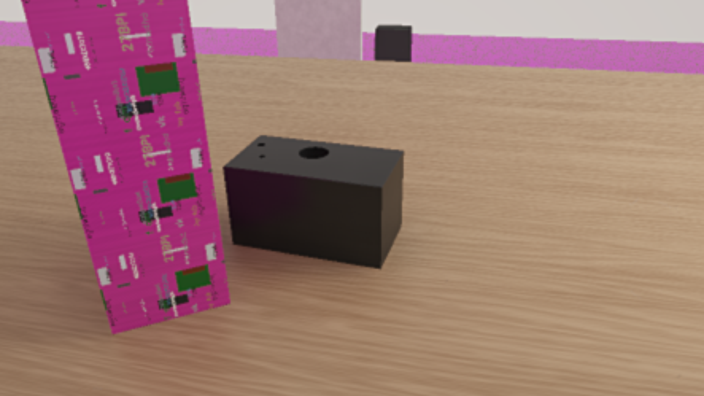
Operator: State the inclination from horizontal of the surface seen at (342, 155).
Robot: 0°
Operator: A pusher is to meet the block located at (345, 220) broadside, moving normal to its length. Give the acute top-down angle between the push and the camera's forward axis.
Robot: 18°
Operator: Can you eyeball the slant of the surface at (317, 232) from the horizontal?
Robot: 90°
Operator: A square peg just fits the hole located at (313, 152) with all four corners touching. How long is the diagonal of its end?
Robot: 2.1 centimeters
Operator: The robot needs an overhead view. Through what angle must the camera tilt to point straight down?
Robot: 62°
